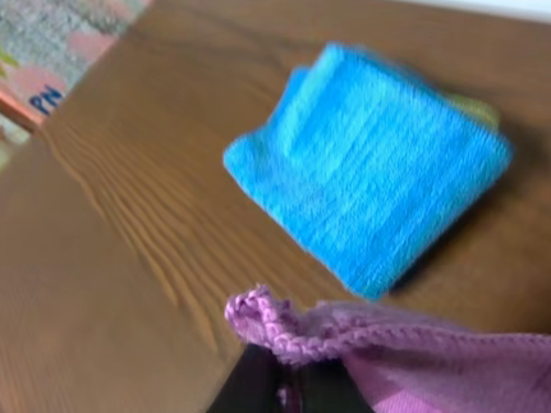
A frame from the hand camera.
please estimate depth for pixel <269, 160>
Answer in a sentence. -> The distance from the camera to pixel <269, 160> is 30.1 cm.
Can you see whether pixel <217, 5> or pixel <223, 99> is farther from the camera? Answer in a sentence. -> In terms of distance to the camera, between pixel <217, 5> and pixel <223, 99> the larger belongs to pixel <217, 5>.
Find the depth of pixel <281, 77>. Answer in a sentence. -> Pixel <281, 77> appears at a camera distance of 41.8 cm.
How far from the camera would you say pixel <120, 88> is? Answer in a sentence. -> Measured from the camera, pixel <120, 88> is 56.6 cm away.
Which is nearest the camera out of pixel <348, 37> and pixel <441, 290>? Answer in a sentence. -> Between pixel <441, 290> and pixel <348, 37>, the nearer to the camera turns out to be pixel <441, 290>.
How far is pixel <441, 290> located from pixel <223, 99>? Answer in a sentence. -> The real-world distance between pixel <441, 290> and pixel <223, 99> is approximately 30.2 cm.
